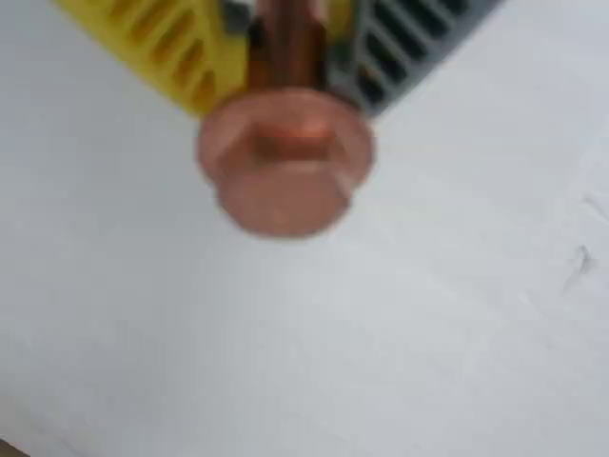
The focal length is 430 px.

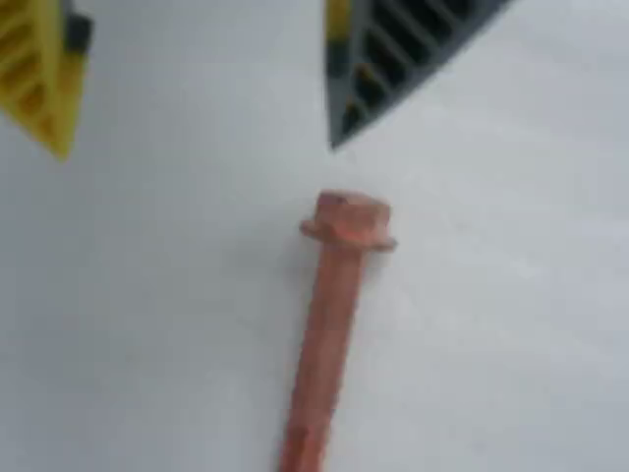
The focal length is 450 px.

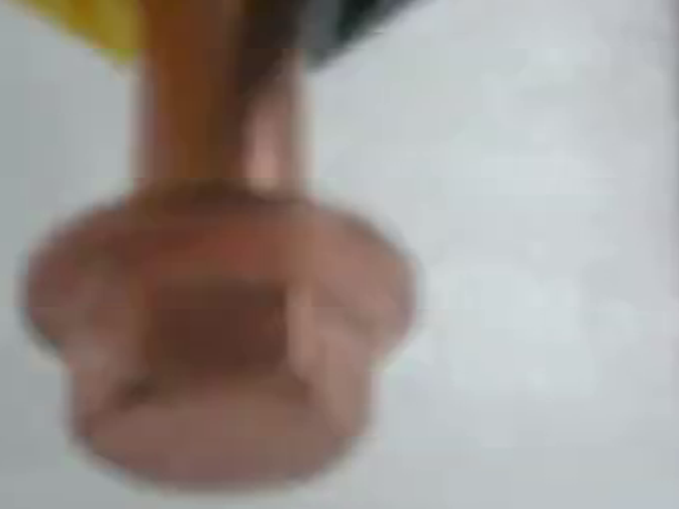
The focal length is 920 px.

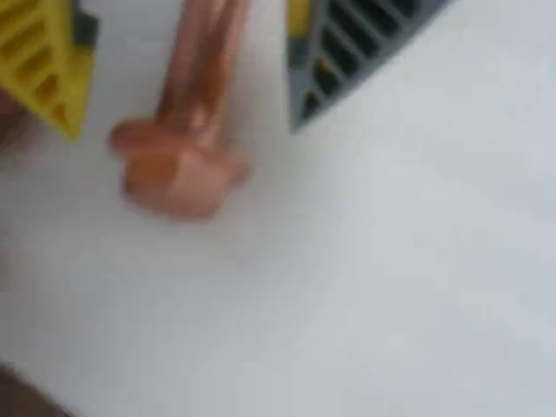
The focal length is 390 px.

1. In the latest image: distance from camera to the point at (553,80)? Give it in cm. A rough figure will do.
13 cm
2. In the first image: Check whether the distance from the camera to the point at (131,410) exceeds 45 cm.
Nope
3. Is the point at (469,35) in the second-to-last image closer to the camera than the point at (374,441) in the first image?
Yep
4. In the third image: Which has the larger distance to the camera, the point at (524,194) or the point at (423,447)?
The point at (423,447)
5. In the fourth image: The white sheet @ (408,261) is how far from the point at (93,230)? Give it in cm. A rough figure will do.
11 cm
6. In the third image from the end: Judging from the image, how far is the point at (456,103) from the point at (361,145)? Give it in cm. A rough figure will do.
5 cm
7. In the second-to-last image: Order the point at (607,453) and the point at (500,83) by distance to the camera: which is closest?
The point at (500,83)
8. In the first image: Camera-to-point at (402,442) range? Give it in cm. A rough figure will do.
21 cm
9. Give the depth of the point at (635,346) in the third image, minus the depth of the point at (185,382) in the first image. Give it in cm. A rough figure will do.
-5 cm
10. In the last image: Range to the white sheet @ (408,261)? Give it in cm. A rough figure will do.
14 cm
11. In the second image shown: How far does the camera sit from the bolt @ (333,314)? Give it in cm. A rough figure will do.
19 cm
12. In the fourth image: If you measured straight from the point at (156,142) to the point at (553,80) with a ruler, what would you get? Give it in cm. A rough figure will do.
13 cm
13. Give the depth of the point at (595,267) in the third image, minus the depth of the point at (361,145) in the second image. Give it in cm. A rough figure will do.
-7 cm
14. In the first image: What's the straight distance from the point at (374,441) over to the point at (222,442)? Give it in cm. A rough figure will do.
7 cm
